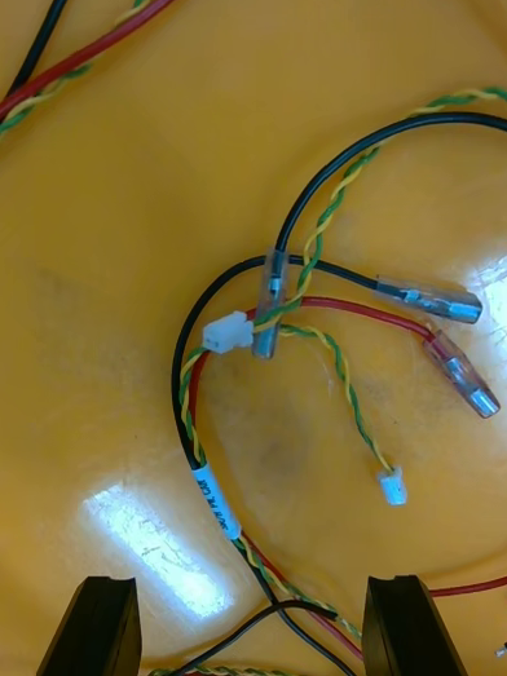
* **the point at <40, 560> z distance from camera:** 13.9 cm
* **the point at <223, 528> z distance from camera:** 12.7 cm
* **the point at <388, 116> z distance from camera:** 9.4 cm
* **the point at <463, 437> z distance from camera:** 12.2 cm
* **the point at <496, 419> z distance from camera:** 12.0 cm
